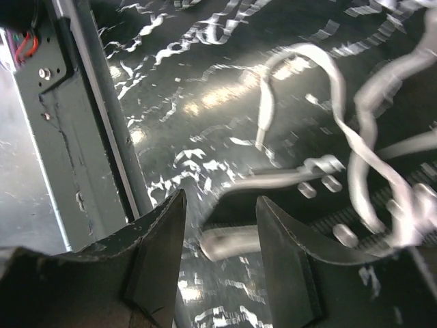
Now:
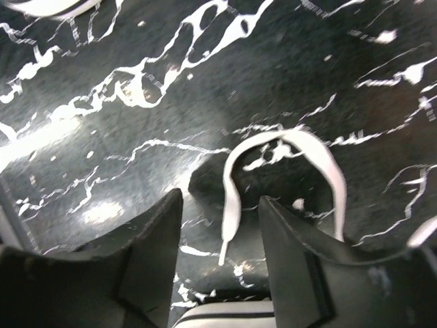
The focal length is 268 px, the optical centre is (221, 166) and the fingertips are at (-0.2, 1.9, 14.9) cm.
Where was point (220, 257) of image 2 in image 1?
[255, 143]
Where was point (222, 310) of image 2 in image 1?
[254, 181]
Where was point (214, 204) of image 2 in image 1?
[254, 104]
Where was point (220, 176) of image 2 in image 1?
[259, 83]
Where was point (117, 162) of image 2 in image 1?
[193, 82]
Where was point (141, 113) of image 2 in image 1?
[211, 48]
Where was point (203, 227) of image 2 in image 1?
[245, 121]
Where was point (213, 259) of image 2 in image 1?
[251, 145]
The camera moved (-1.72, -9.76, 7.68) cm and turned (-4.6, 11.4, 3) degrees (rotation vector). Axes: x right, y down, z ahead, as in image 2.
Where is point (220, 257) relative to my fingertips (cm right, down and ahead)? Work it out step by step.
Same point in image 1: (255, 143)
Lens distortion: small
Without the rotation = (255, 143) rotated by (4.6, -11.4, -3) degrees = (200, 121)
Shift in y = 121 - 257 = -136 px
Pixels from centre = 121 - 166 = -45 px
Depth = (focal length · move down - pixels from centre · move ahead) / shift = (268 · (-9.76) - (-45) · 7.68) / (-136) = (-2615.68 - (-345.6)) / (-136) = -2270.08 / (-136) = 16.7 cm
Right of the camera = (x - centre x) · depth / focal length = (220 - 221) · 16.7 / 268 = -0.1 cm
Down from the camera = (y - centre y) · depth / focal length = (257 - 166) · 16.7 / 268 = 5.7 cm
Offset = (right, down, depth) - fingertips = (-0.1, 5.7, 16.7) - (-0.2, 1.9, 14.9) = (0.1, 3.8, 1.8) cm
Between the fingers? no
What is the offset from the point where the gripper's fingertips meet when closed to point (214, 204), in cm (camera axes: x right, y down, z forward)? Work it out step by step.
Same point in image 1: (254, 104)
Lens distortion: small
Without the rotation = (254, 104) rotated by (4.6, -11.4, -3) degrees = (197, 81)
Shift in y = 81 - 204 = -123 px
Pixels from centre = 81 - 166 = -85 px
Depth = (focal length · move down - pixels from centre · move ahead) / shift = (268 · (-9.76) - (-85) · 7.68) / (-123) = (-2615.68 - (-652.8)) / (-123) = -1962.88 / (-123) = 16.0 cm
Right of the camera = (x - centre x) · depth / focal length = (214 - 221) · 16.0 / 268 = -0.4 cm
Down from the camera = (y - centre y) · depth / focal length = (204 - 166) · 16.0 / 268 = 2.3 cm
Offset = (right, down, depth) - fingertips = (-0.4, 2.3, 16.0) - (-0.2, 1.9, 14.9) = (-0.2, 0.4, 1.1) cm
Between the fingers? maybe
